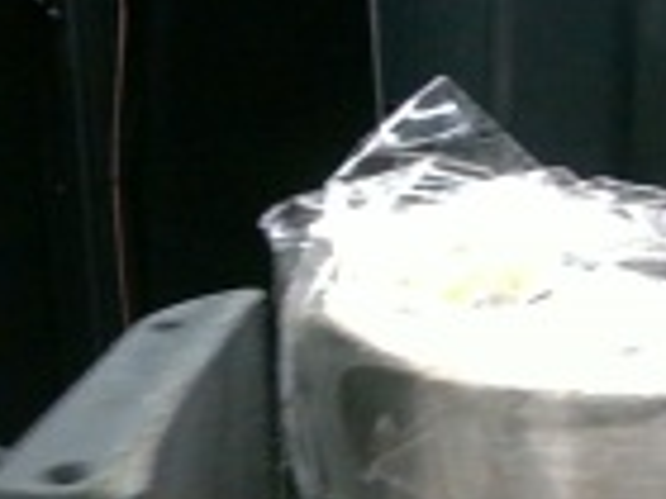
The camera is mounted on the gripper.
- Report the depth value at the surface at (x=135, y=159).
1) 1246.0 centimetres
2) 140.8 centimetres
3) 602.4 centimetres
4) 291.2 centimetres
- 2) 140.8 centimetres
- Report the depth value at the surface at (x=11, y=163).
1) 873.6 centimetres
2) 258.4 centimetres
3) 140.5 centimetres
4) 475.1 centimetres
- 3) 140.5 centimetres
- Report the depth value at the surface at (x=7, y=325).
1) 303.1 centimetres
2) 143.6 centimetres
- 2) 143.6 centimetres
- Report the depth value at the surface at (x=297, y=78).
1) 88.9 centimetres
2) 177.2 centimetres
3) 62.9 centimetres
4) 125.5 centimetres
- 4) 125.5 centimetres
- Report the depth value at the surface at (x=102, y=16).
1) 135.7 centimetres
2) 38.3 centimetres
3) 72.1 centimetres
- 1) 135.7 centimetres
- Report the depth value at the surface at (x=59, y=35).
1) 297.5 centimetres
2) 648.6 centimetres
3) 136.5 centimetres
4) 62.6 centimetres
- 3) 136.5 centimetres
